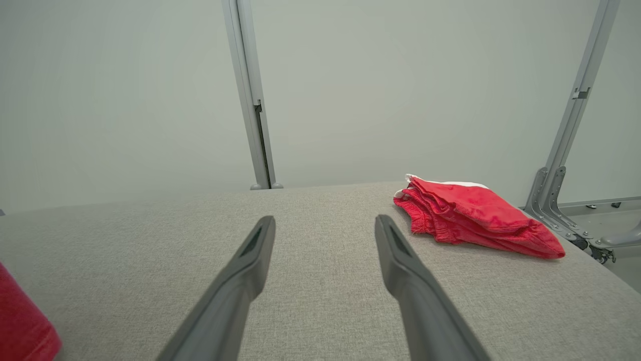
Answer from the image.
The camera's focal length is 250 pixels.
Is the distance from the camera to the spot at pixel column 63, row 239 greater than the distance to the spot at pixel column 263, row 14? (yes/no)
No.
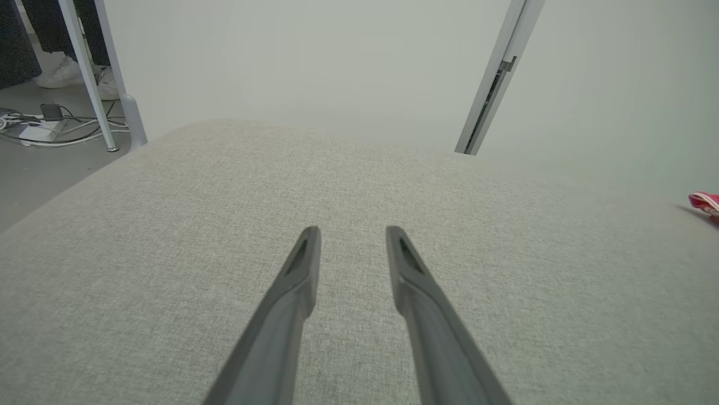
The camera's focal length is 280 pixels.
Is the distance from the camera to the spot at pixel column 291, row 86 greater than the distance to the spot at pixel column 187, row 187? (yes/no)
Yes.
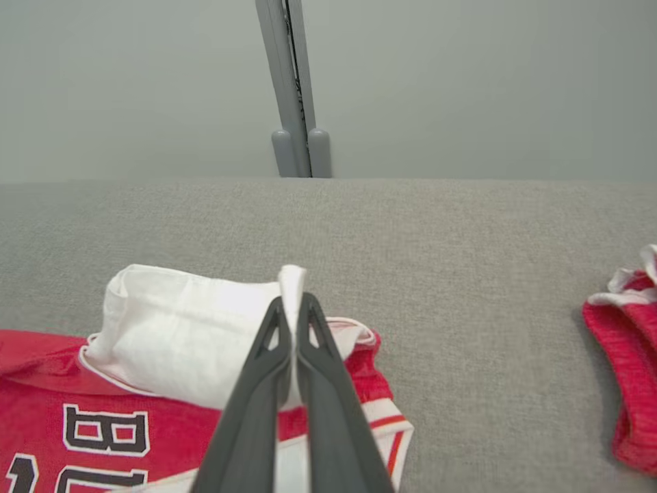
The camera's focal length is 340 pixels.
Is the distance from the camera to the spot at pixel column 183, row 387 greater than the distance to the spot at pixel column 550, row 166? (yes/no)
No.
